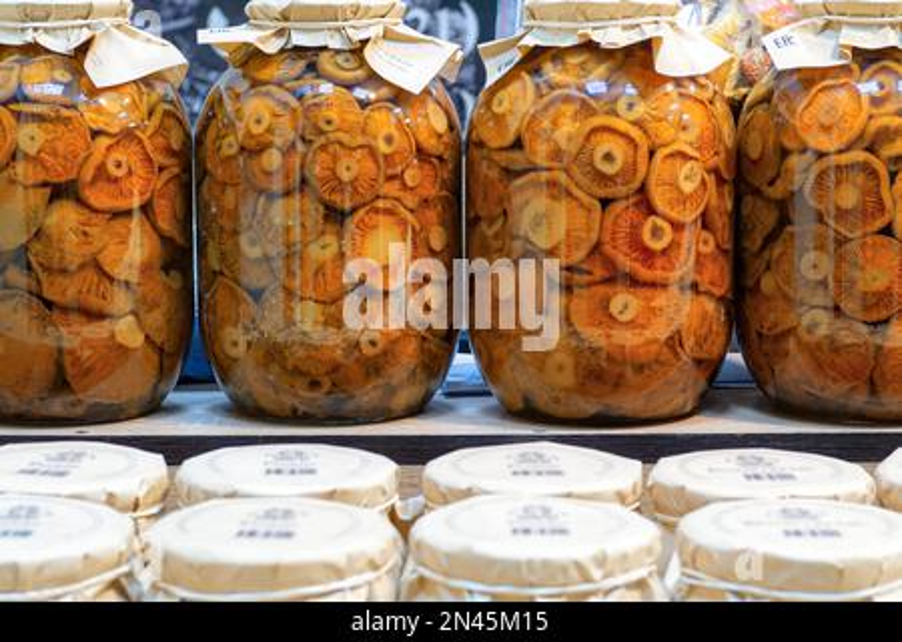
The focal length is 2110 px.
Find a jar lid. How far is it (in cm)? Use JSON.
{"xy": [269, 548], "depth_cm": 83.4}
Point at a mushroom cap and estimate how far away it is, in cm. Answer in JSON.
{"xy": [850, 193], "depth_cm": 118.4}
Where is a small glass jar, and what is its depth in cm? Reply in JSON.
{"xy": [604, 231], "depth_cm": 117.4}
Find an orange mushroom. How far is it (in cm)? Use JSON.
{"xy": [628, 319], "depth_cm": 118.4}
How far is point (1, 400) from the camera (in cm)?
119.5
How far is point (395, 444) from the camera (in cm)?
116.3
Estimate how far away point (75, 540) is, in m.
0.847
